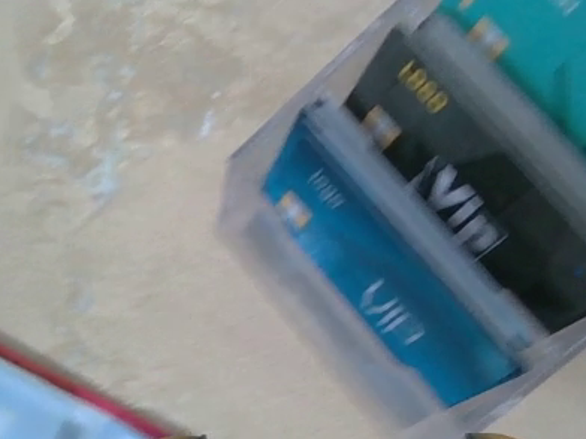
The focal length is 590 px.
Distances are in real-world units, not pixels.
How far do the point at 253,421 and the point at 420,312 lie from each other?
0.077 meters

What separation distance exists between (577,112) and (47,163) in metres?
0.184

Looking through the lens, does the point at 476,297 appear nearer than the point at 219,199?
Yes

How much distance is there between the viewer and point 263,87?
224 millimetres

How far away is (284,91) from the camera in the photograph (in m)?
0.223

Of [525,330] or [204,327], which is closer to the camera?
[525,330]

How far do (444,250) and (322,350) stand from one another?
0.224 ft

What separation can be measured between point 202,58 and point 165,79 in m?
0.016

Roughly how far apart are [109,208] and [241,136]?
0.055m

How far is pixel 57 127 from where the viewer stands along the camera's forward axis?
23.1cm

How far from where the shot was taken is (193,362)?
20.8 centimetres

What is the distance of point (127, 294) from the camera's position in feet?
0.707

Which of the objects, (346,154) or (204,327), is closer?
(346,154)

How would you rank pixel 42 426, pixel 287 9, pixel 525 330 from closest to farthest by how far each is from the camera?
1. pixel 525 330
2. pixel 42 426
3. pixel 287 9

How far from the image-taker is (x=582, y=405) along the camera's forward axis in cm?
19.1

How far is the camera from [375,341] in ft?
0.565

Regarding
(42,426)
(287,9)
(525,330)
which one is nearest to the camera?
(525,330)

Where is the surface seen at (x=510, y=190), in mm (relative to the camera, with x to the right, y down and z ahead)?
(57, -8, 151)

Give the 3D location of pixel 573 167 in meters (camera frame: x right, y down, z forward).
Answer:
(0.070, -0.013, 0.143)

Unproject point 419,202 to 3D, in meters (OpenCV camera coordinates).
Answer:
(0.037, -0.005, 0.170)

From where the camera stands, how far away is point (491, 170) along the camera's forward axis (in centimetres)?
15.2

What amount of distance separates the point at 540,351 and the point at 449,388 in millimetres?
29

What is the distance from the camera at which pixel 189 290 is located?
0.213m
